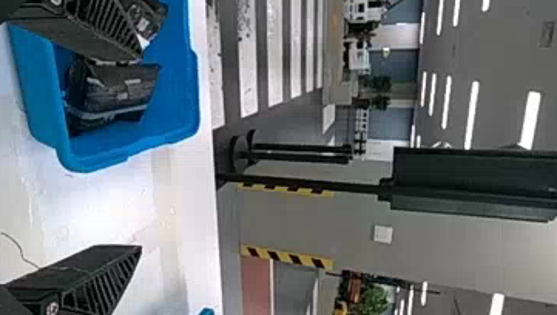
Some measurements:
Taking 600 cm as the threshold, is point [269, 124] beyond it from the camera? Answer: nope
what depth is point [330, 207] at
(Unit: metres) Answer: approximately 2.581 m
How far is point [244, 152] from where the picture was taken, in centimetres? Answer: approximately 271.5 cm
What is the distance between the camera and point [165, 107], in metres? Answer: approximately 0.478 m
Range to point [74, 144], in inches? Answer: approximately 12.9 in
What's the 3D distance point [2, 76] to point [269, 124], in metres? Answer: approximately 3.223 m
